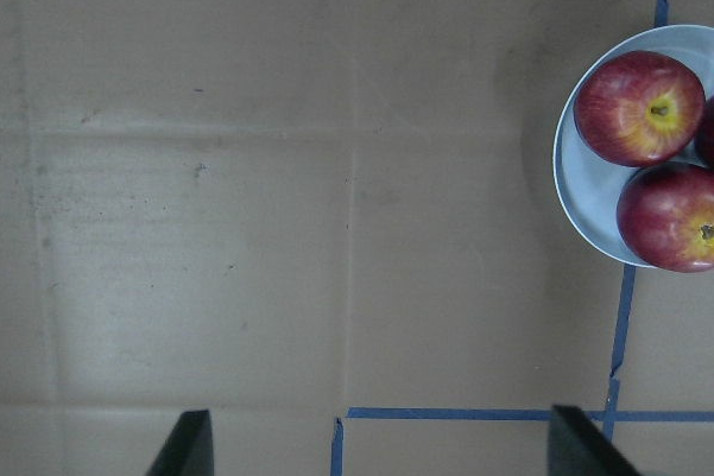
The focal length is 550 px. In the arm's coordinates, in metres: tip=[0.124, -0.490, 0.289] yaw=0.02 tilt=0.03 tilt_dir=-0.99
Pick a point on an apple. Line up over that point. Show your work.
Apple: at (638, 106)
Spot straight below the gripper: (348, 249)
Gap right in the picture ≈ 0.189 m
Gap up in the picture ≈ 0.103 m
Picture right, in the arm's axes = (cos(yaw), sin(yaw)) = (cos(0.02), sin(0.02)) = (1.000, 0.020)
Picture up, in the arm's axes = (-sin(yaw), cos(yaw)) = (-0.020, 1.000)
Move = gap right × picture right + gap up × picture up = 0.189 × (1.000, 0.020) + 0.103 × (-0.020, 1.000) = (0.187, 0.107) m
New position = tip + move = (0.124, -0.490) + (0.187, 0.107) = (0.311, -0.383) m
Length of the move = √(0.187² + 0.107²) = 0.215 m
Lined up already (within 0.02 m)? 0.215 ≥ 0.02, so no
